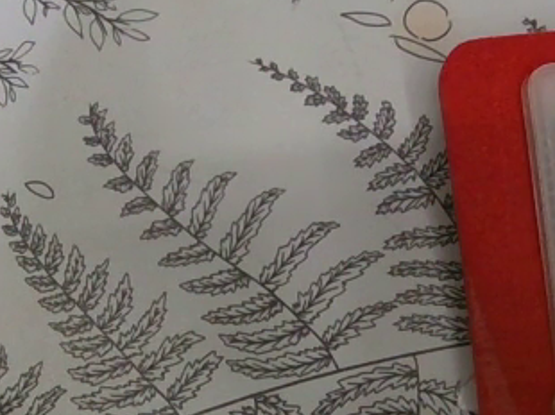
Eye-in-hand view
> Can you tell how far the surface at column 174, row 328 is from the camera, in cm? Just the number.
10.7
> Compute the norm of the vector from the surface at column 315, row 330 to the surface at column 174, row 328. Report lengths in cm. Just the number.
2.2
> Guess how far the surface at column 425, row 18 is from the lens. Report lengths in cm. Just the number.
11.4
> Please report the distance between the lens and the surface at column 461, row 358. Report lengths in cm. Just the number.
10.7
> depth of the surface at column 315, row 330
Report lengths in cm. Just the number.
10.7
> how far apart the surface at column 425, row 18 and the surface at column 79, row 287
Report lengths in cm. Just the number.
7.0
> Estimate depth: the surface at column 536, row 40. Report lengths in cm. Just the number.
10.6
